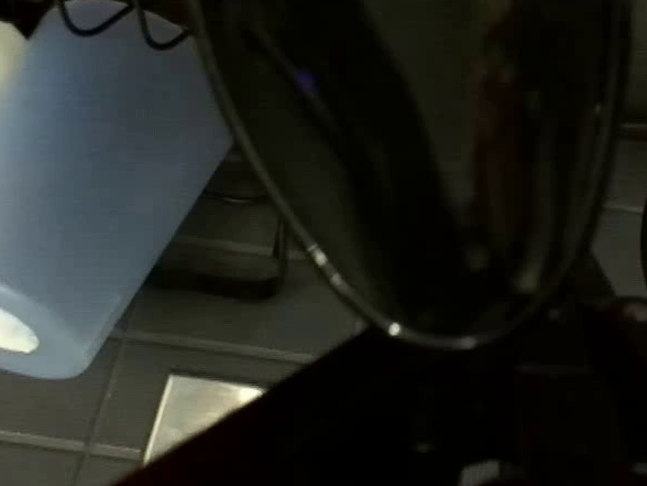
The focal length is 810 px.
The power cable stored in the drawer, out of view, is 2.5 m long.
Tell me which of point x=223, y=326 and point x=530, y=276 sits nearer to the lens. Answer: Point x=530, y=276
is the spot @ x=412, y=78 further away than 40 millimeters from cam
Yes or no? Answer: Yes
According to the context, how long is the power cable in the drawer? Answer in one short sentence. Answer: The power cable in the drawer is 2.5 m long.
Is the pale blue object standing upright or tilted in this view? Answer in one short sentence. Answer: The pale blue object looks tilted in this view.
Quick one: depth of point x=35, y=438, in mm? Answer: 332 millimeters
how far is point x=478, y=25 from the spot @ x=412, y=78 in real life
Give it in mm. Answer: 10 millimeters
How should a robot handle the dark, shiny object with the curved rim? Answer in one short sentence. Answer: Grip it gently but securely, because its smooth surface could slip.
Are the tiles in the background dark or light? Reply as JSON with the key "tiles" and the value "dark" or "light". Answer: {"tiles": "dark"}
